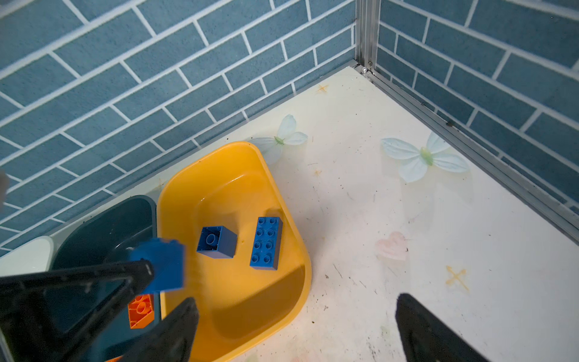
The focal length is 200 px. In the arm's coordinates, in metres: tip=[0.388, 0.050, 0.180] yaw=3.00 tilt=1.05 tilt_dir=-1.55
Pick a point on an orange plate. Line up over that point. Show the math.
Orange plate: pixel (224, 191)
Spot straight below the gripper: (334, 317)
Gap right in the image ≈ -0.167 m
Gap up in the image ≈ 0.177 m
Image right, in the arm's axes = (cos(yaw), sin(yaw)) = (cos(3.00), sin(3.00)) = (-0.990, 0.141)
Image up, in the arm's axes = (-sin(yaw), cos(yaw)) = (-0.141, -0.990)
Move = gap right * image right + gap up * image up = -0.167 * (-0.990, 0.141) + 0.177 * (-0.141, -0.990) = (0.140, -0.199) m
Goal = tip + move = (0.388, 0.050) + (0.140, -0.199) = (0.528, -0.149) m
Distance to move = sqrt(0.140^2 + (-0.199)^2) = 0.243 m
Lined up before the move (within 0.02 m)? 0.243 >= 0.02, so no
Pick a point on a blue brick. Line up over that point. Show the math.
Blue brick: pixel (107, 84)
Spot straight below the gripper: (334, 317)
Gap right in the image ≈ -0.306 m
Gap up in the image ≈ 0.299 m
Image right, in the arm's axes = (cos(yaw), sin(yaw)) = (cos(3.00), sin(3.00)) = (-0.990, 0.141)
Image up, in the arm's axes = (-sin(yaw), cos(yaw)) = (-0.141, -0.990)
Move = gap right * image right + gap up * image up = -0.306 * (-0.990, 0.141) + 0.299 * (-0.141, -0.990) = (0.261, -0.339) m
Goal = tip + move = (0.388, 0.050) + (0.261, -0.339) = (0.649, -0.289) m
Distance to move = sqrt(0.261^2 + (-0.339)^2) = 0.428 m
Lined up before the move (within 0.02 m)? 0.428 >= 0.02, so no
